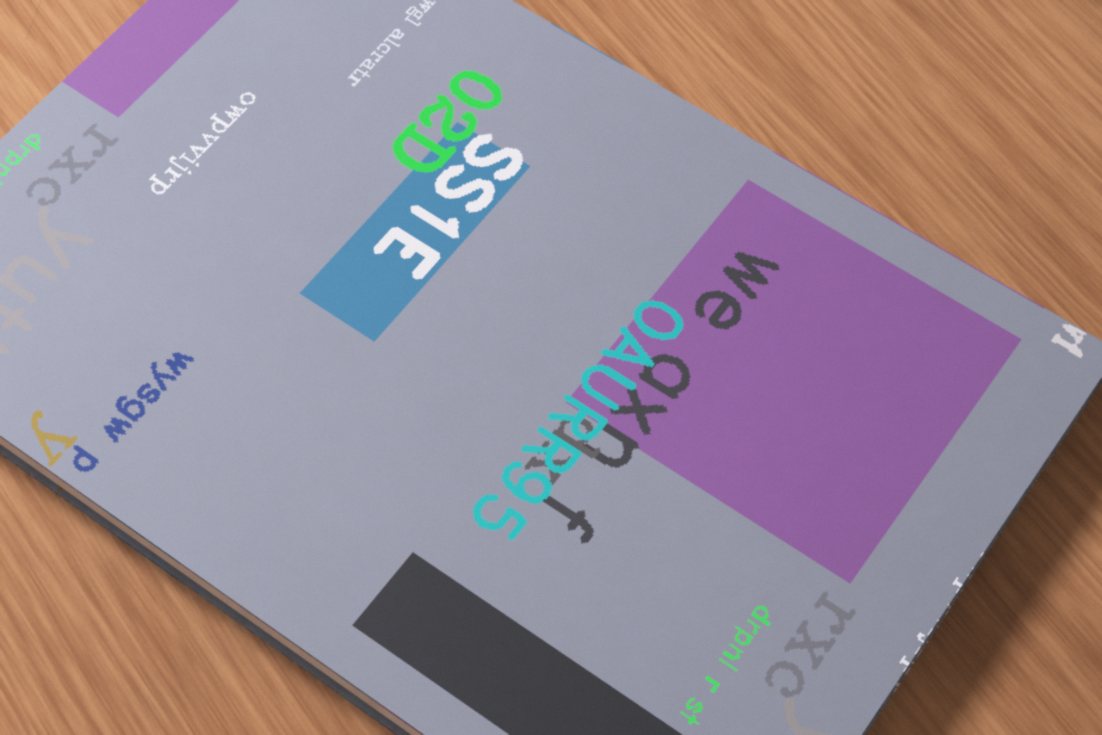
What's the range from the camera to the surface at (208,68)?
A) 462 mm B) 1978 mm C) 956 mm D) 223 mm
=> A
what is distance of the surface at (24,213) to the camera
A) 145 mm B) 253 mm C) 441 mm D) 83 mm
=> C
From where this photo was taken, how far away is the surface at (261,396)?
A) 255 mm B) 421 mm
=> B
